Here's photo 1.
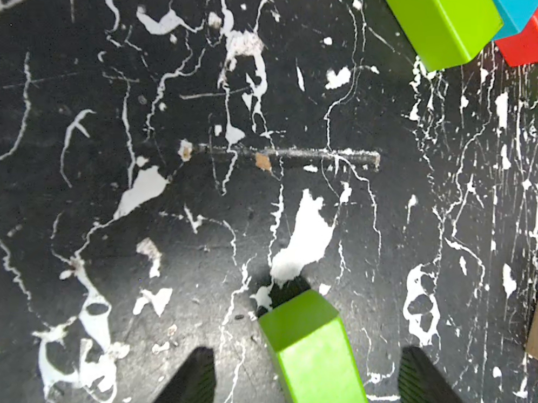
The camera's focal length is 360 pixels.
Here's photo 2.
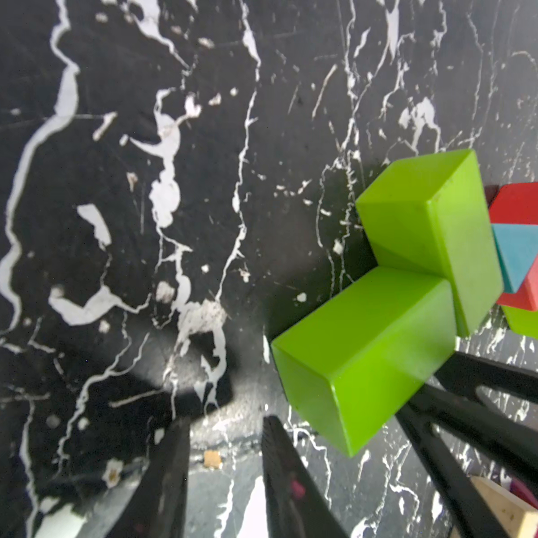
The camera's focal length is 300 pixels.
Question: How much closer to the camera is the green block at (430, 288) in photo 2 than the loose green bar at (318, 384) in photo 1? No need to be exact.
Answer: 43mm

